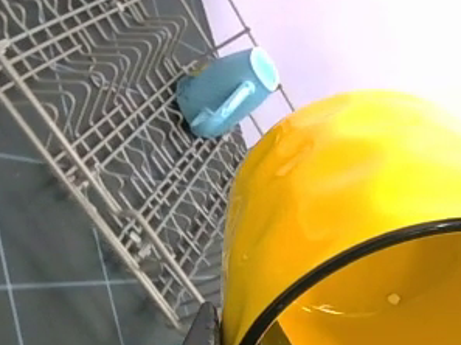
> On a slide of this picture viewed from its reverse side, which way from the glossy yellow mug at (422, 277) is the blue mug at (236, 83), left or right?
right
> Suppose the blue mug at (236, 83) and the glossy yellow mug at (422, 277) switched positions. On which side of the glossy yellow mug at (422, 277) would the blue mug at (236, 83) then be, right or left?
right
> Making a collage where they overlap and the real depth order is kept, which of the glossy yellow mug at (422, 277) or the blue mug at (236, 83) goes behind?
the blue mug
